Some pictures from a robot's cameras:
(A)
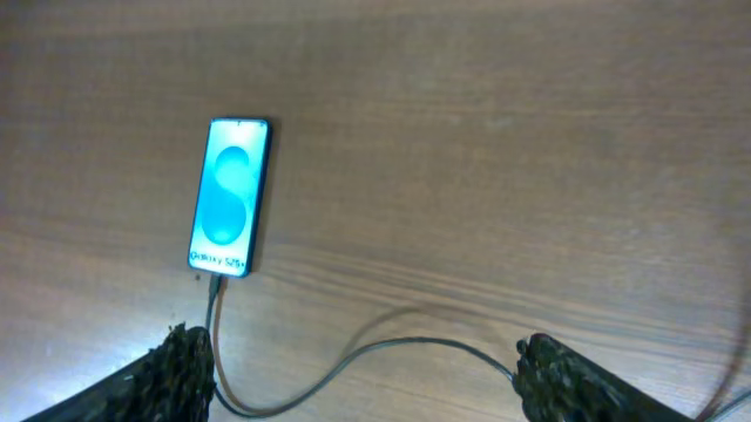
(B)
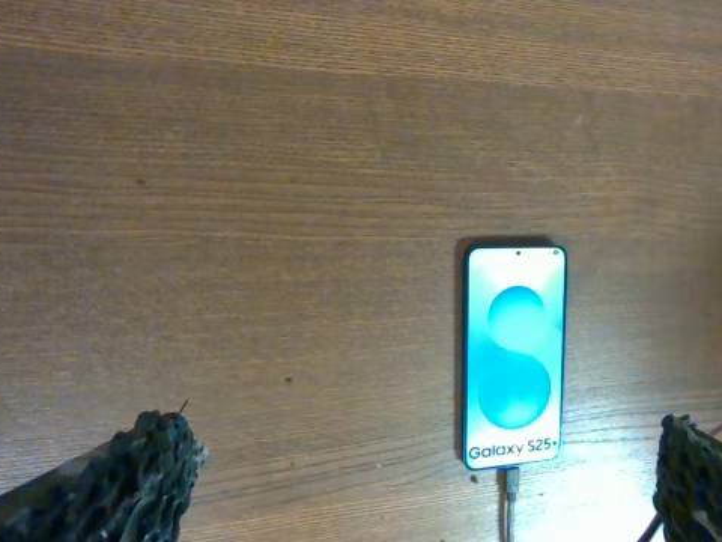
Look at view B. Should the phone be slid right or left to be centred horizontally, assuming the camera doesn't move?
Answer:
left
